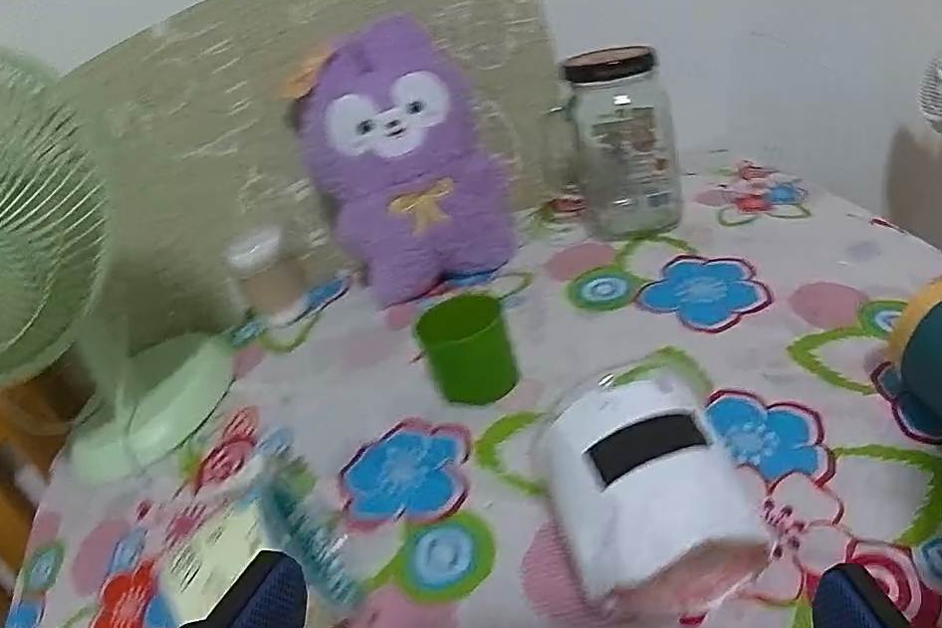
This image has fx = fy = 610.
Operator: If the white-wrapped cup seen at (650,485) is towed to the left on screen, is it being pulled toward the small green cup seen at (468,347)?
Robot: Yes
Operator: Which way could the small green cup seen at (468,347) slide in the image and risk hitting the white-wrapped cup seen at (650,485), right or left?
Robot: Right
